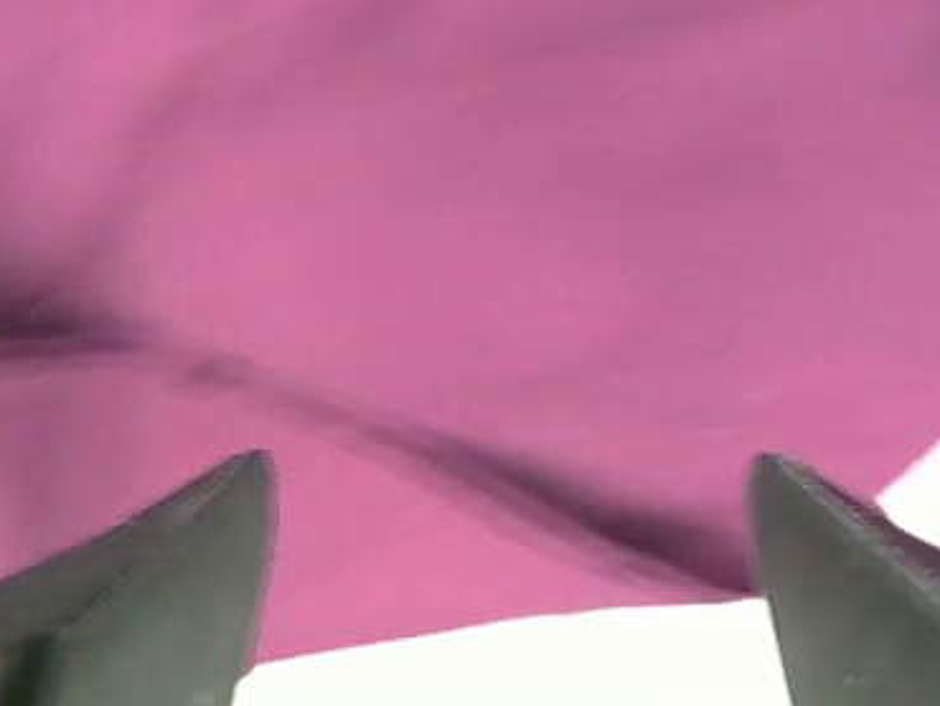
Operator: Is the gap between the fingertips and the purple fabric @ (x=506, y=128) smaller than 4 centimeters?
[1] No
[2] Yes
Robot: 1
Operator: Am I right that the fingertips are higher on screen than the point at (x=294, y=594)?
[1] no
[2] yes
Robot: 2
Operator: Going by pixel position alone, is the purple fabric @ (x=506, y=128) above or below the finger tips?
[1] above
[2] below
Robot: 1
